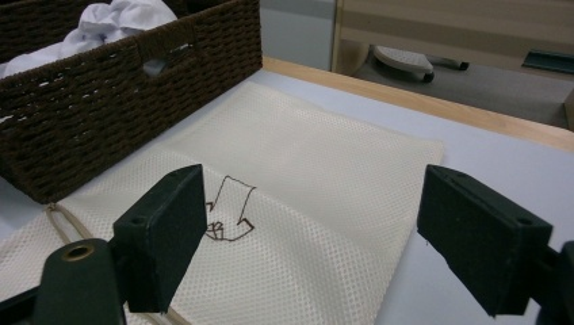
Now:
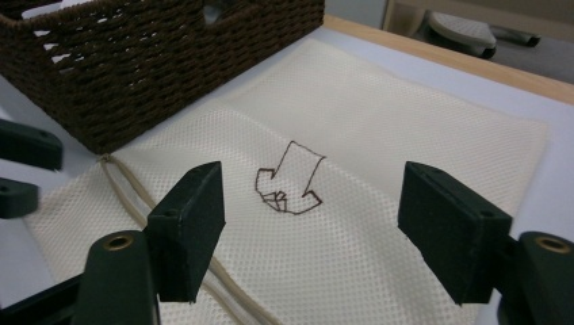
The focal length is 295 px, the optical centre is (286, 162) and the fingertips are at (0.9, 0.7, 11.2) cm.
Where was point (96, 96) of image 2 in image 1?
[40, 151]
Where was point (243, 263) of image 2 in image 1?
[180, 290]
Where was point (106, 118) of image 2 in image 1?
[51, 169]
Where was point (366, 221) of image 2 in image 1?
[291, 241]
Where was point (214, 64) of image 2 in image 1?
[158, 111]
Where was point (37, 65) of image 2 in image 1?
out of view
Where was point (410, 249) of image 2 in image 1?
[331, 263]
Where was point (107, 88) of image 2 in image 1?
[51, 142]
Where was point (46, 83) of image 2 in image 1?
out of view
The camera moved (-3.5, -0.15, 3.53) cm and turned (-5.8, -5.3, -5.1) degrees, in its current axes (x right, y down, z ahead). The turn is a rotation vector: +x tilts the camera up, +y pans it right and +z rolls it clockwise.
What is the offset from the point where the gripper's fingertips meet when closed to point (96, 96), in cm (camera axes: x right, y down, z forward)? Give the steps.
Same point in image 1: (40, 151)
Lens distortion: small, but the shift is too small to rely on once the turn is undone
Depth by eye ≈ 24.2 cm
Right of the camera = (x − centre x) × depth / focal length = (96 − 286) × 24.2 / 295 = -15.6 cm
Down from the camera = (y − centre y) × depth / focal length = (96 − 162) × 24.2 / 295 = -5.4 cm
From the fingertips = (right, down, depth) − fingertips = (-15.6, -5.4, 24.2) − (0.9, 0.7, 11.2) = (-16.5, -6.1, 13.0) cm
Would the fingertips close on that exact spot? no
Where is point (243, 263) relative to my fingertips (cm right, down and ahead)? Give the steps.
Same point in image 1: (180, 290)
Lens distortion: small
Without the rotation = (180, 290) rotated by (5.8, 5.3, 5.1) degrees = (204, 245)
Parallax in x = 204 − 243 = -39 px
Pixels from centre = 204 − 286 = -82 px
Depth = (focal length × move right − pixels from centre × move ahead) / parallax = (295 × (-3.5) − (-82) × 3.53) / (-39) = (-1032.5 − (-289.46)) / (-39) = -743.04 / (-39) = 19.1 cm
Right of the camera = (x − centre x) × depth / focal length = (243 − 286) × 19.1 / 295 = -2.8 cm
Down from the camera = (y − centre y) × depth / focal length = (263 − 162) × 19.1 / 295 = 6.5 cm
From the fingertips = (right, down, depth) − fingertips = (-2.8, 6.5, 19.1) − (0.9, 0.7, 11.2) = (-3.7, 5.8, 7.9) cm
Would the fingertips close on that exact spot? no
